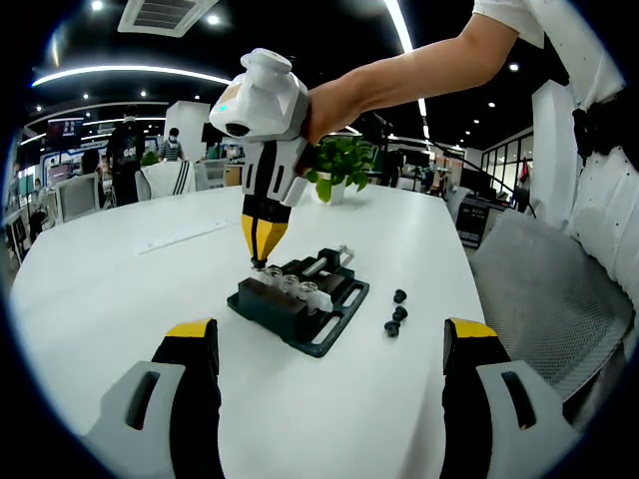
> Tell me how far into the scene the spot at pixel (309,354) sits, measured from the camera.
The depth is 17.9 centimetres.
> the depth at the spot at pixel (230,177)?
Depth: 452.6 centimetres.
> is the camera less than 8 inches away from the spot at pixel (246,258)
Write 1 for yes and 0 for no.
0
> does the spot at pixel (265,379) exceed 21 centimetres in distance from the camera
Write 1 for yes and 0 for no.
0
